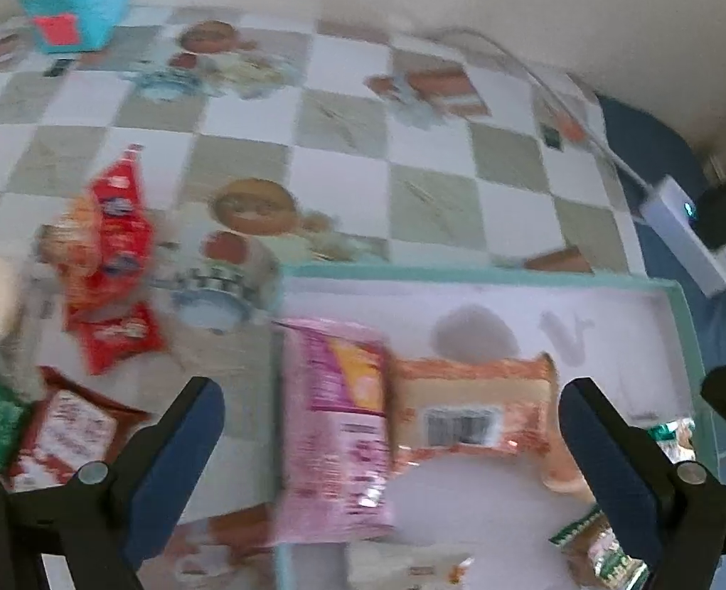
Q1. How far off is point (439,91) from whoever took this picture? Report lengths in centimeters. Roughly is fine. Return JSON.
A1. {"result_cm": 33}

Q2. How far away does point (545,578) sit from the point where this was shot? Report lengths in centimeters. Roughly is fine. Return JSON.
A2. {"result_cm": 20}

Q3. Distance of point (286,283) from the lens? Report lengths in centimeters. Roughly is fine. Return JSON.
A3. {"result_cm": 21}

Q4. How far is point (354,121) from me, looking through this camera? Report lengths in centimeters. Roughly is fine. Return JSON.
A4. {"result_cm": 30}

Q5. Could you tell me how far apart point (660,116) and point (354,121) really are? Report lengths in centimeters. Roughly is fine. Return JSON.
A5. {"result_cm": 41}

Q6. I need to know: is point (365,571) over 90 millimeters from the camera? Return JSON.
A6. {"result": true}

